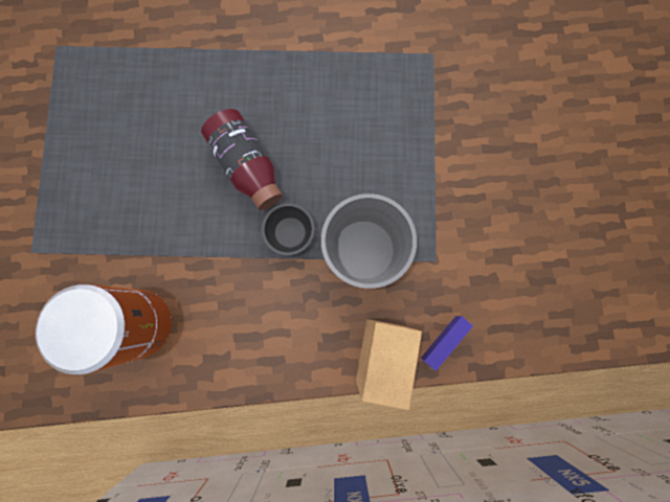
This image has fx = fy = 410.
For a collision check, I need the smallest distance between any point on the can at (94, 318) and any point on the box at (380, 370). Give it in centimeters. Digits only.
20.6

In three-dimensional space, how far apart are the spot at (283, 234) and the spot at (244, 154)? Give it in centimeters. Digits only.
9.5

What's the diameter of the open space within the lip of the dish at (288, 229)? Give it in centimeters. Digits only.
5.0

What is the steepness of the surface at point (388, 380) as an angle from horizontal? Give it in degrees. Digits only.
0

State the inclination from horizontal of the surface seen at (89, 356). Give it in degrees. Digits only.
0

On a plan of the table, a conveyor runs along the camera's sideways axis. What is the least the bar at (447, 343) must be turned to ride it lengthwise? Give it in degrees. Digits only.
48

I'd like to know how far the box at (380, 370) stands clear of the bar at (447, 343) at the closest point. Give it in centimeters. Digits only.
2.4

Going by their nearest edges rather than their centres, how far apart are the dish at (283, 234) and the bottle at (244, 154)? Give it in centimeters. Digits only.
0.7

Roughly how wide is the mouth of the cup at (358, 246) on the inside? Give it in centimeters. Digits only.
8.3

